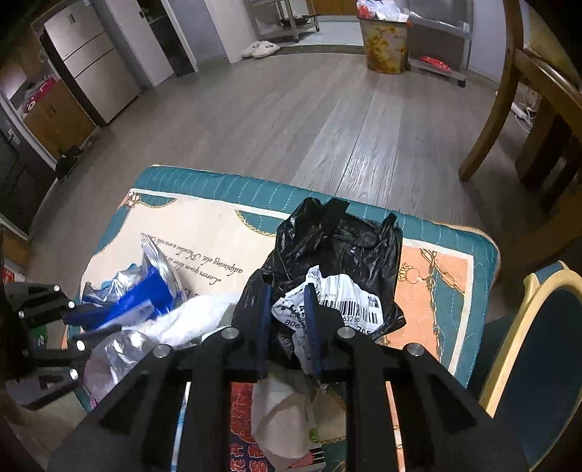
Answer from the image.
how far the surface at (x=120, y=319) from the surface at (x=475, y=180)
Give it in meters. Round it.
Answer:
It comes to 0.75 meters.
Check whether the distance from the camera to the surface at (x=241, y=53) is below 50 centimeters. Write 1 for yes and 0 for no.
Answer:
0
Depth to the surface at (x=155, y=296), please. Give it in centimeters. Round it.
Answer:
About 15 centimeters.
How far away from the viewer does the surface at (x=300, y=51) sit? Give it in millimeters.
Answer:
Maybe 1116 millimeters.
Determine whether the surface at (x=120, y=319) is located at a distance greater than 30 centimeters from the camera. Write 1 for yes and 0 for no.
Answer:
0
